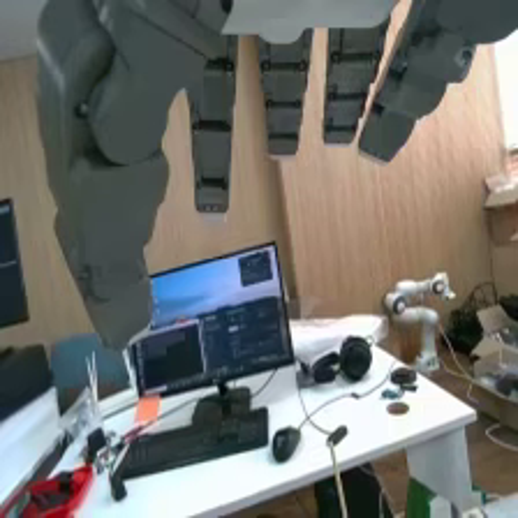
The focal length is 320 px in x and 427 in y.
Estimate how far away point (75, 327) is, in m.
2.625
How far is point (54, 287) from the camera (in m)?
2.609
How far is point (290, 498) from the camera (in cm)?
160.4
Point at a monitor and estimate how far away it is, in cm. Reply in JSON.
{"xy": [218, 320], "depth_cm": 107.0}
